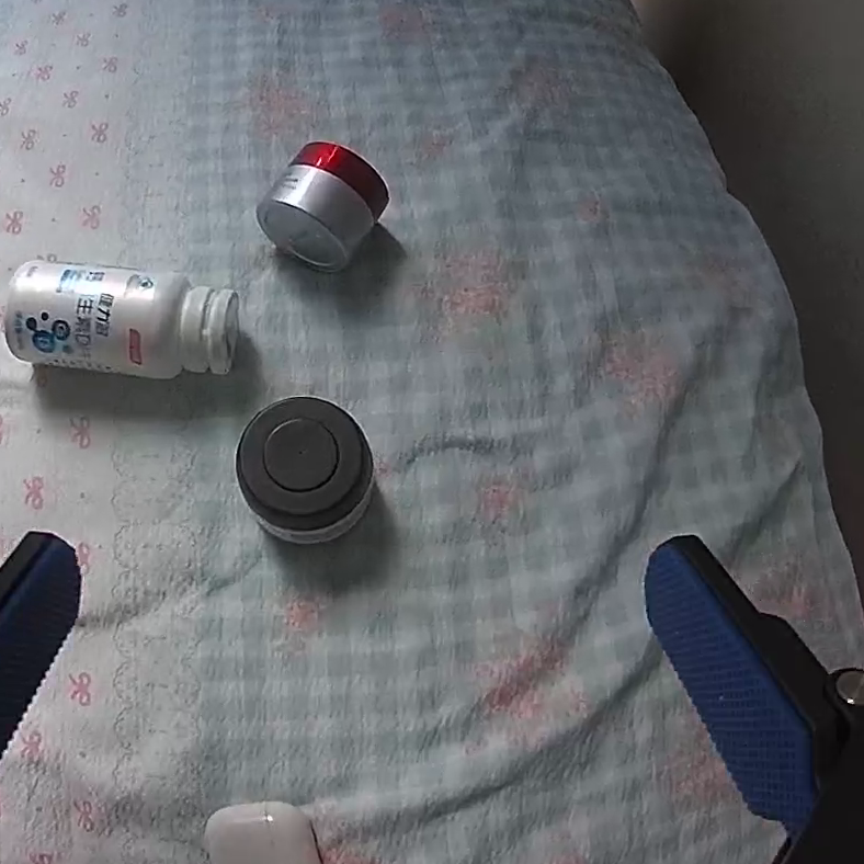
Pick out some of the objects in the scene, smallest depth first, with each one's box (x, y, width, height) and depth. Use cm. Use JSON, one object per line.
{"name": "white pill bottle", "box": [3, 261, 236, 118], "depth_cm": 27.7}
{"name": "silver jar with red lid", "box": [255, 141, 134, 131], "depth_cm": 30.2}

